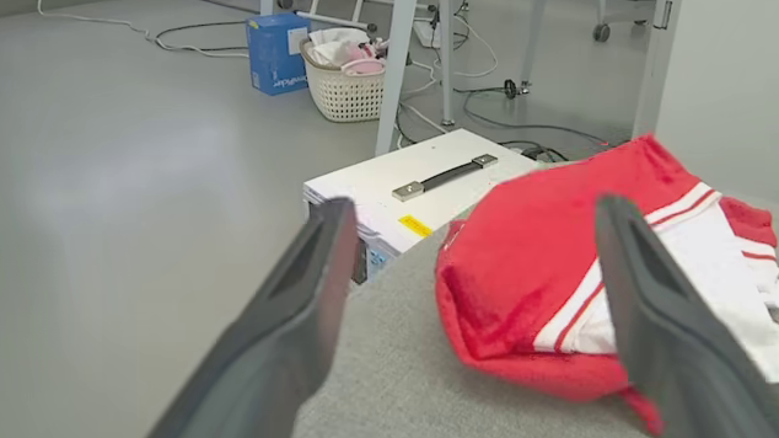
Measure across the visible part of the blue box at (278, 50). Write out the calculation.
Physical size ≈ 20.1 cm
Edges: (275, 15), (283, 91)
Size in the image = √((283 - 275)² + (91 - 15)²) = 76 px
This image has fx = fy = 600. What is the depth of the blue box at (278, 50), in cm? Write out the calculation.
Depth = focal length · physical size / size in the image = 600 · 20.1 / 76 = 158.7 cm
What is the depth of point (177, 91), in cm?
168.5
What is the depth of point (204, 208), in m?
1.136
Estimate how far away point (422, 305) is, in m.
0.367
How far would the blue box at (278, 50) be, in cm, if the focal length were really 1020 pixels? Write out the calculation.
Depth = focal length · physical size / size in the image = 1020 · 20.1 / 76 = 269.8 cm
